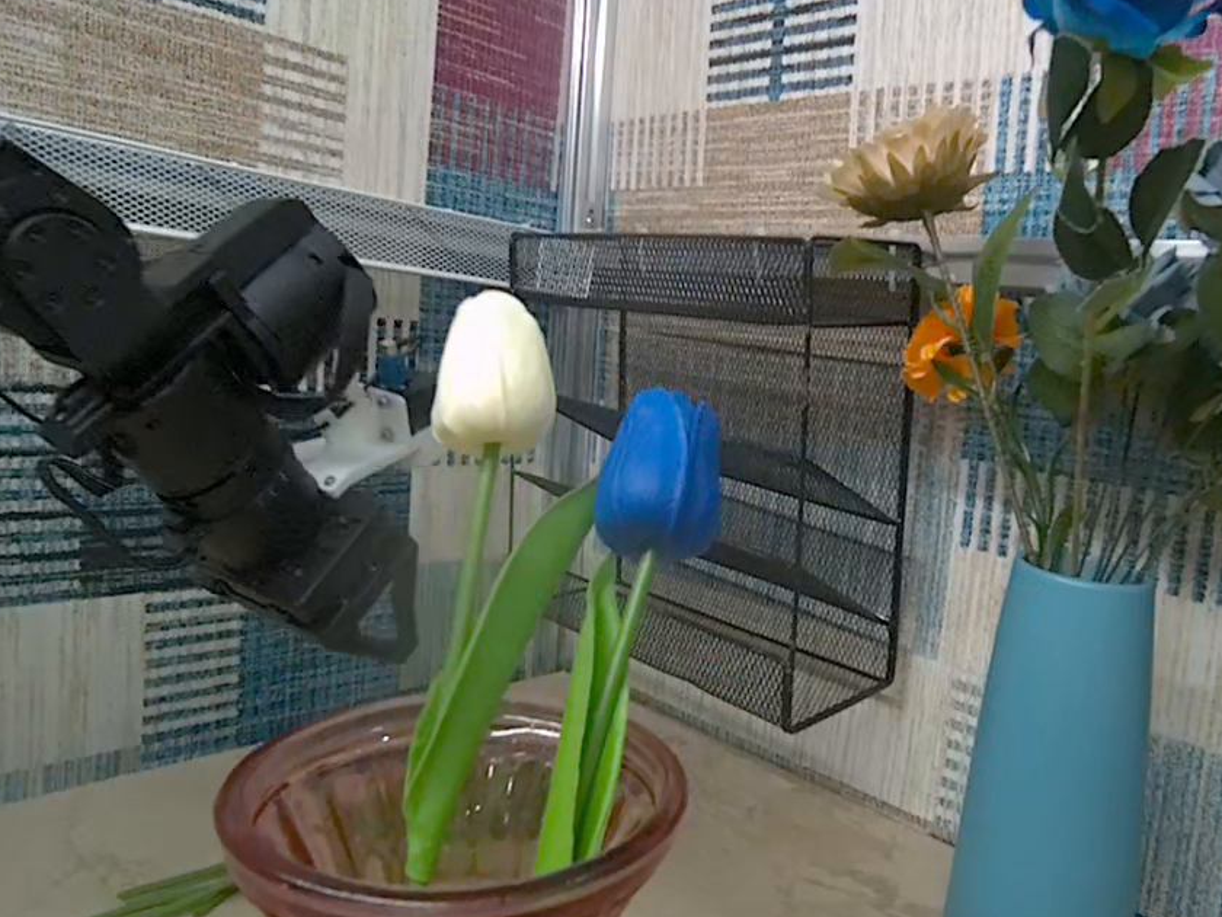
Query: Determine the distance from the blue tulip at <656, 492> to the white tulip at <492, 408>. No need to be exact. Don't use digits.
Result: fifty-one millimetres
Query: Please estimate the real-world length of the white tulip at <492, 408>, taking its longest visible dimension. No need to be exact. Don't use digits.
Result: forty-two millimetres
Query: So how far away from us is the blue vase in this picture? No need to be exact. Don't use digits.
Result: four hundred ninety-one millimetres
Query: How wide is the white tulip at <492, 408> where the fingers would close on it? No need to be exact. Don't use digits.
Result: thirty millimetres
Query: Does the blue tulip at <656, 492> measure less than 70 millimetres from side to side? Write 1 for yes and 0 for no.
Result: 1
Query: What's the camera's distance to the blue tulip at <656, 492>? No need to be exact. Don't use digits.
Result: two hundred sixty-one millimetres
